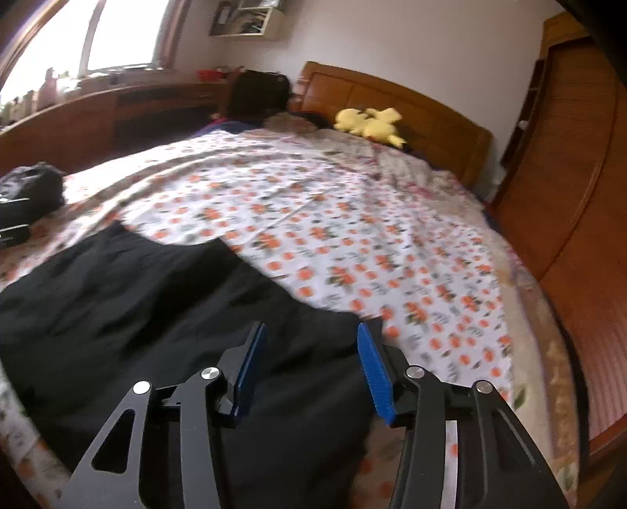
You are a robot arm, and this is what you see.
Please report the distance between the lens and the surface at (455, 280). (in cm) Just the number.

47.6

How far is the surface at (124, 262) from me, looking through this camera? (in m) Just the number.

0.259

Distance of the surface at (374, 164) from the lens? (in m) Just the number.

1.129

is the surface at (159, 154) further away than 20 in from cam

Yes.

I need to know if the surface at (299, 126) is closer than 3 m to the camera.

Yes.

